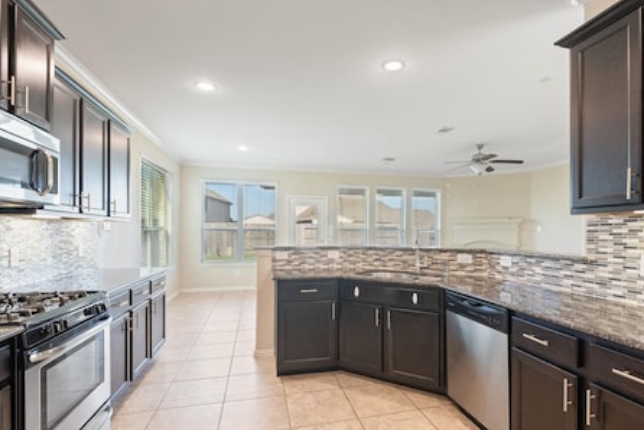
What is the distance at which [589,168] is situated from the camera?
175 centimetres

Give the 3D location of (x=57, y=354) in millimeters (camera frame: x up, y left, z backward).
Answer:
(-658, 1225, -1664)

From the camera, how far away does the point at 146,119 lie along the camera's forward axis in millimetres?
4594

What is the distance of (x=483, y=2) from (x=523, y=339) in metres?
1.99

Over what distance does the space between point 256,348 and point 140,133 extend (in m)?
3.33

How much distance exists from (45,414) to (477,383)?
7.62 ft

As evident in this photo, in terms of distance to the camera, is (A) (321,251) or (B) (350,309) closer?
(B) (350,309)

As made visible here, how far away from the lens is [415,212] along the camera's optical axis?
8.54 meters

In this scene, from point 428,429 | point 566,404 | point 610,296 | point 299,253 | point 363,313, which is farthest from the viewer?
point 299,253

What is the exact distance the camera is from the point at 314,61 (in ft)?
9.64

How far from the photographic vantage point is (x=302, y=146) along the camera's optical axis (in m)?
5.84

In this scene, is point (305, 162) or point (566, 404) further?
point (305, 162)

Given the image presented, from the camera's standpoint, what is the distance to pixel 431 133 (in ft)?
16.4

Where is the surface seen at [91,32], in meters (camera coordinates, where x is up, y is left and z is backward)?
(1.27, 1.60, -2.61)

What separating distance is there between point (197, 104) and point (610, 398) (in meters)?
4.23

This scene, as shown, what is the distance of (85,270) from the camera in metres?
3.34

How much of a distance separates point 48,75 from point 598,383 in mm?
3243

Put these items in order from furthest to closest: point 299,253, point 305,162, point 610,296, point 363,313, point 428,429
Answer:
point 305,162 → point 299,253 → point 363,313 → point 428,429 → point 610,296

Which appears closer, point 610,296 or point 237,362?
point 610,296

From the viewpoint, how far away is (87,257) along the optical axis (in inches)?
135

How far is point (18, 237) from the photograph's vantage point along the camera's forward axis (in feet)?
8.28

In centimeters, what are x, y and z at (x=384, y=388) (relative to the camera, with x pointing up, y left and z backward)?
(-143, -53, -273)

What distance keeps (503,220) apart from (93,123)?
26.8 feet
